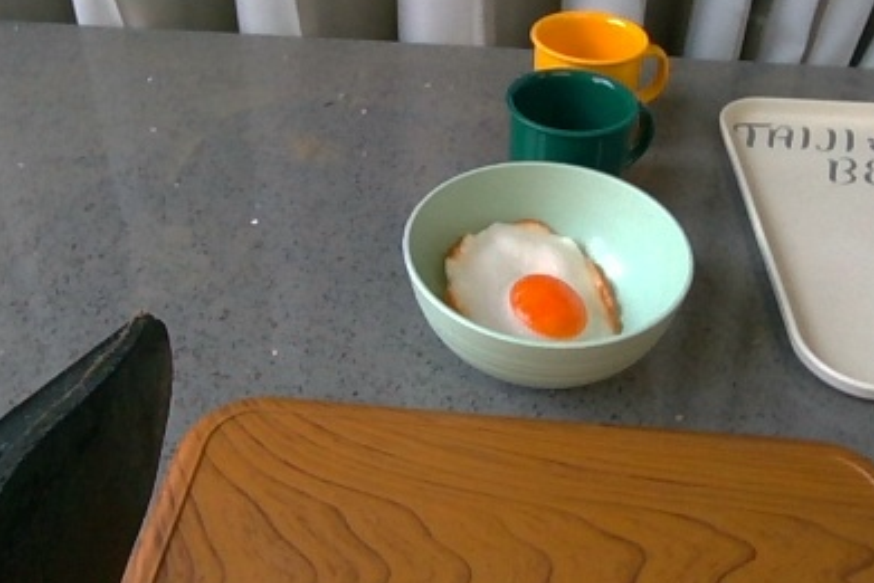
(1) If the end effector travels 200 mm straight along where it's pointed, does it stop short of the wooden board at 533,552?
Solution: no
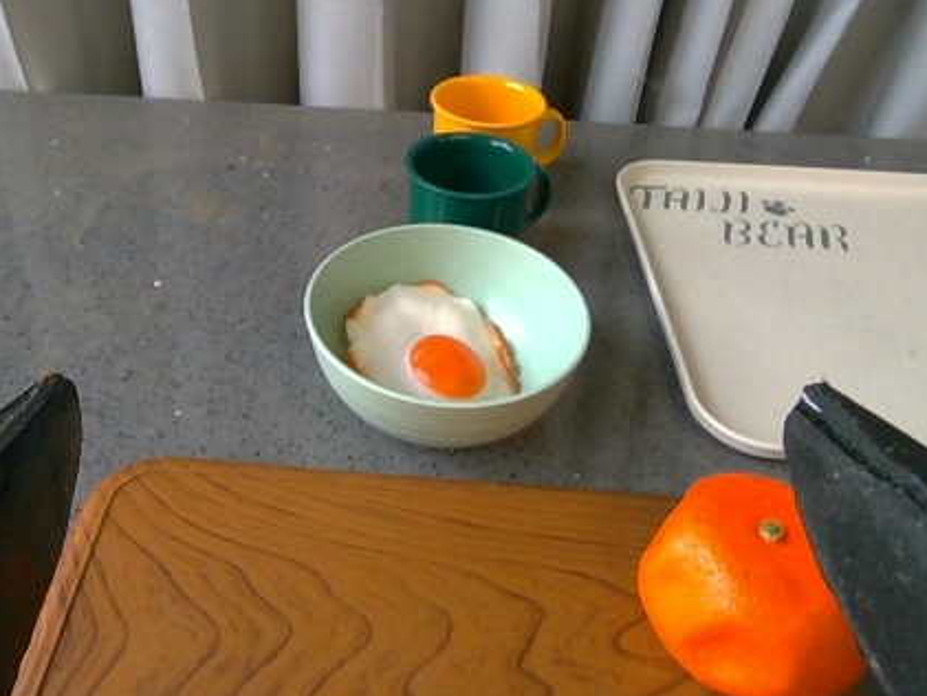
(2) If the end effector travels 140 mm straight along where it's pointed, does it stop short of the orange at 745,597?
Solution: no
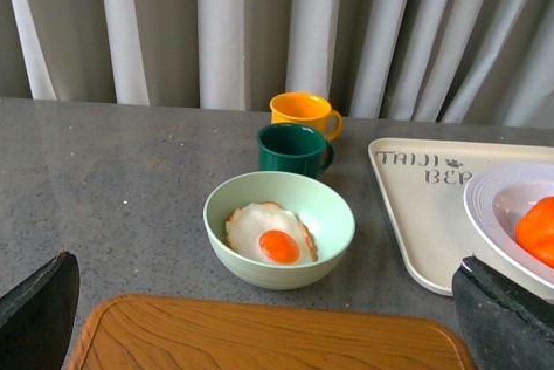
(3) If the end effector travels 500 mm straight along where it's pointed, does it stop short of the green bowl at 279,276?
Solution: no
